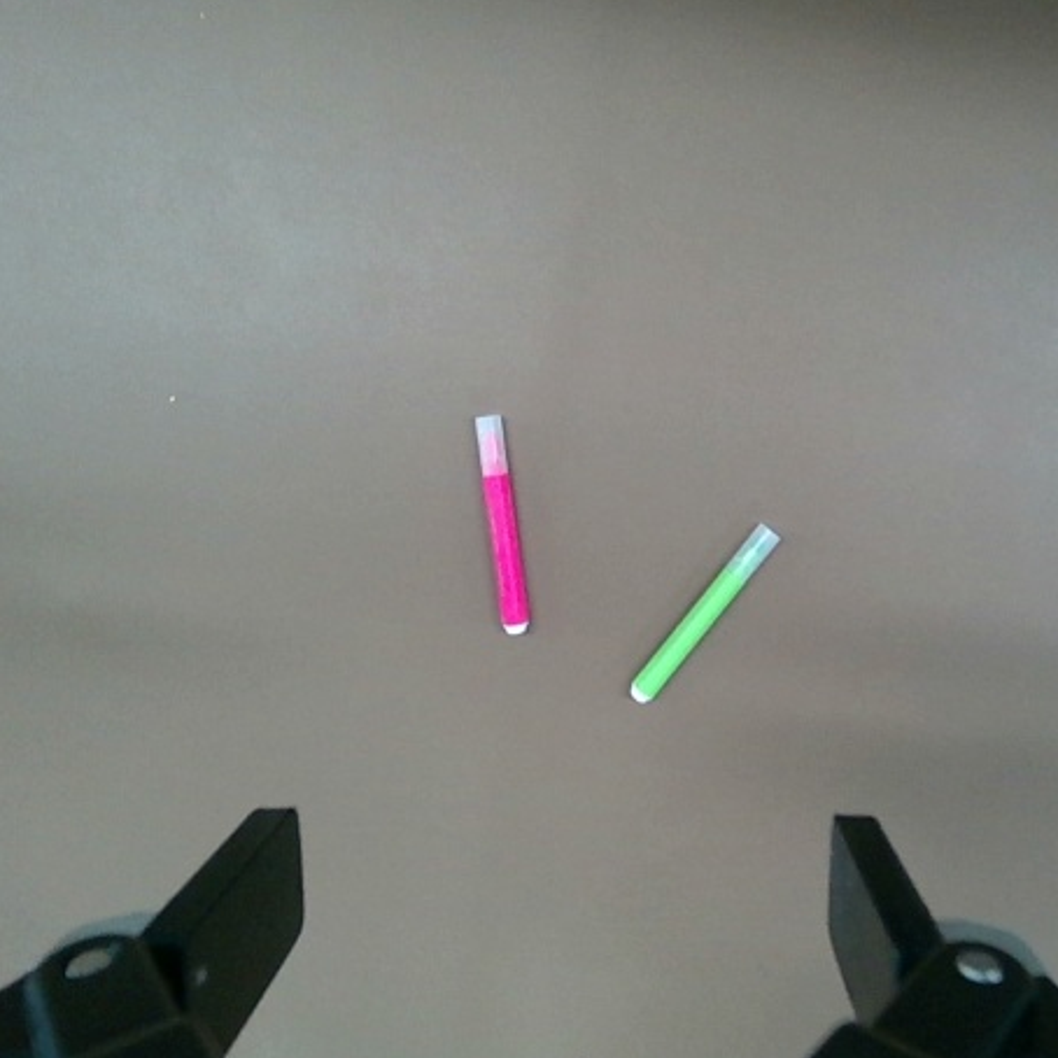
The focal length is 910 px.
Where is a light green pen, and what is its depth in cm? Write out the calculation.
Position in the image: (760, 541)
Endpoints: (634, 700), (770, 531)
Apparent size = √((770 - 634)² + (700 - 531)²) = 217 px
Physical size ≈ 13.2 cm
Distance = focal length × physical size / apparent size = 910 × 13.2 / 217 = 55.4 cm
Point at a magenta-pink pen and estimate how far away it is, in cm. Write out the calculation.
Position in the image: (485, 425)
Endpoints: (487, 415), (517, 632)
Apparent size = √((517 - 487)² + (632 - 415)²) = 219 px
Physical size ≈ 13.1 cm
Distance = focal length × physical size / apparent size = 910 × 13.1 / 219 = 54.4 cm
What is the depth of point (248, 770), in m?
0.571
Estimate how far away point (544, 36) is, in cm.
51.6
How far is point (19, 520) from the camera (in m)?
0.552
